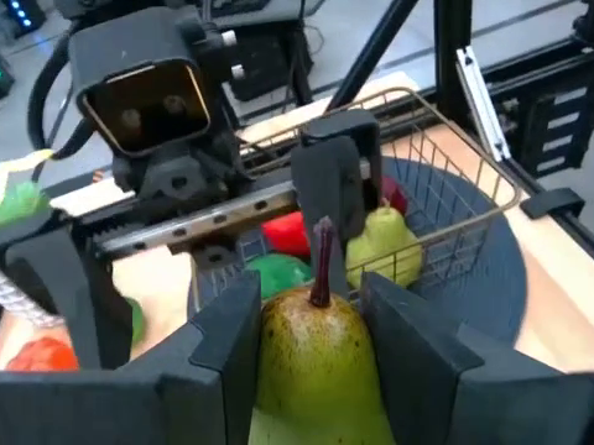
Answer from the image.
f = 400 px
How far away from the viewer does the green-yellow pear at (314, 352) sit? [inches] Approximately 3.5 inches.
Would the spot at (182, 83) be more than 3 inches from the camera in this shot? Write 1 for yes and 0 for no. 1
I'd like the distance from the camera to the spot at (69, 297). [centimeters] Its depth is about 15.2 centimeters.
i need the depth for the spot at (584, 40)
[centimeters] Around 61.3 centimeters.
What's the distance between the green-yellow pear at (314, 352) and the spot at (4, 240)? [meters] Approximately 0.148 meters.
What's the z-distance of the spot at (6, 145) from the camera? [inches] Maybe 122.9 inches.
